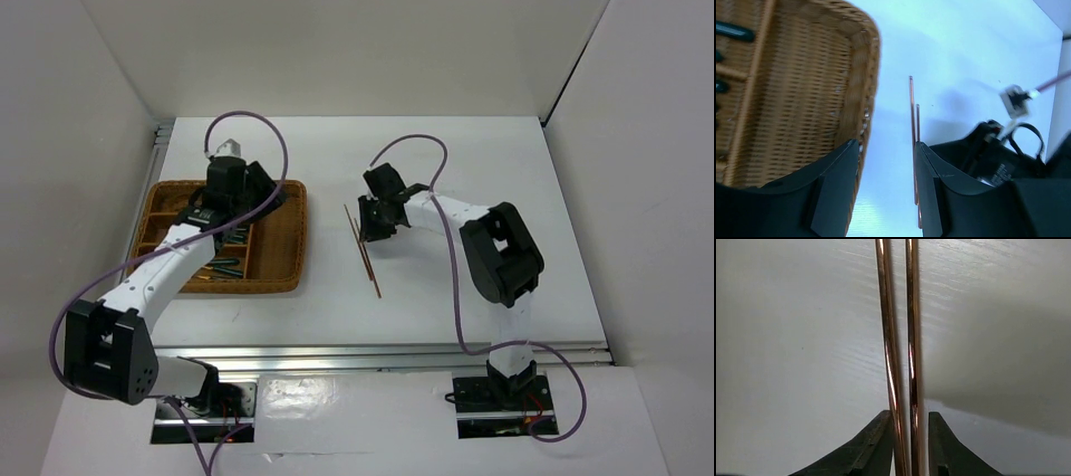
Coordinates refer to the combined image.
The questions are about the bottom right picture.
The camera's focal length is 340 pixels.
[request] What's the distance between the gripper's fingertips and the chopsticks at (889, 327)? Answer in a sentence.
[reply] Measured from the fingertips, the chopsticks at (889, 327) is 42 millimetres away.
